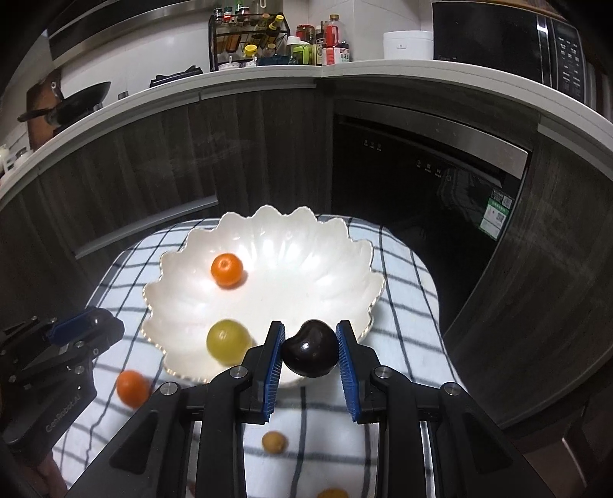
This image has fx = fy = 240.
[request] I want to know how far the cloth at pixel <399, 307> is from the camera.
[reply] 0.291 m
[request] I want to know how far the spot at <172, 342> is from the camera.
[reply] 0.220 m
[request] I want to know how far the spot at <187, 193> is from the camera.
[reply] 0.643 m
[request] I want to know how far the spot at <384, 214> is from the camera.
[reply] 0.626 m
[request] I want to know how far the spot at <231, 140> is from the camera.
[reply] 0.608 m
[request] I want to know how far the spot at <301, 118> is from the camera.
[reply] 0.654 m
